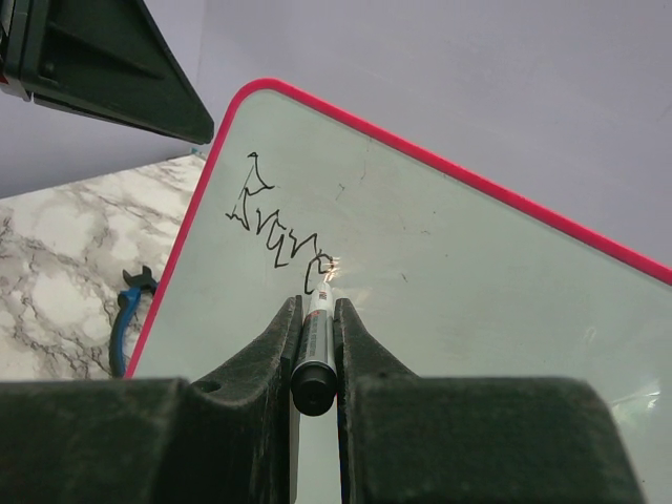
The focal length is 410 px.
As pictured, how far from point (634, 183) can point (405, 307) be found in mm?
426

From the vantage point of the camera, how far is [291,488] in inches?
3.92

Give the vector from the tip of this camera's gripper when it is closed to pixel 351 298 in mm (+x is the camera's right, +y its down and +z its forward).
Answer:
(12, 3, 60)

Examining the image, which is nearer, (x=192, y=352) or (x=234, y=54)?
(x=192, y=352)

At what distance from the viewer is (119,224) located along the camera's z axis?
20.68 inches

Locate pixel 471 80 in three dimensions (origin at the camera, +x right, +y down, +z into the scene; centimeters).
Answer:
(16.8, -22.2, 51.8)

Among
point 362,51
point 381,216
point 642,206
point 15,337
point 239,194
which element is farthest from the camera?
point 362,51

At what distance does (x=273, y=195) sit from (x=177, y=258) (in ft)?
0.25

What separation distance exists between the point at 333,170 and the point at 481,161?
397mm

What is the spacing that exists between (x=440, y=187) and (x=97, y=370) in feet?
1.10

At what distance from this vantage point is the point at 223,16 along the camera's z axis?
656 mm

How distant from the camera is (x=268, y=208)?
0.22m

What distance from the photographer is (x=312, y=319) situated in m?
0.13

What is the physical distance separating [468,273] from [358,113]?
0.47m

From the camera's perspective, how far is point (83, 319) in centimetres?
39.5

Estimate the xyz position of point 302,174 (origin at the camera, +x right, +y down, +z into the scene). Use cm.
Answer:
(-1.9, -4.1, 21.3)

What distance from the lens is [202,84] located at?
0.72 metres

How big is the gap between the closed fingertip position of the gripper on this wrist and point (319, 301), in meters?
0.006

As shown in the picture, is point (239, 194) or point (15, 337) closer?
point (239, 194)

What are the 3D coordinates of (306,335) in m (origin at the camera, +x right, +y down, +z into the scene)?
(-0.009, 0.023, 0.117)

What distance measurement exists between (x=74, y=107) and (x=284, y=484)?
7.54 inches

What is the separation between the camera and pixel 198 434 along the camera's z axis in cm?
4.5

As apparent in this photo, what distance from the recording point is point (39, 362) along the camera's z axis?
1.142ft

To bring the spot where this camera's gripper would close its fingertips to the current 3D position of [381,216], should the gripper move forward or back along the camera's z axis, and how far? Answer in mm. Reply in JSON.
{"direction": "forward", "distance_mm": 50}

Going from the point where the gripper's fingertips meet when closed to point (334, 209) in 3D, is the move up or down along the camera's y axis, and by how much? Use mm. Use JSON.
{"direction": "up", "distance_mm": 43}

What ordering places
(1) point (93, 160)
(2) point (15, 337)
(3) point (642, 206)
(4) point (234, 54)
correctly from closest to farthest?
(2) point (15, 337)
(3) point (642, 206)
(1) point (93, 160)
(4) point (234, 54)

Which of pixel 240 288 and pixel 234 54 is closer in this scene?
pixel 240 288
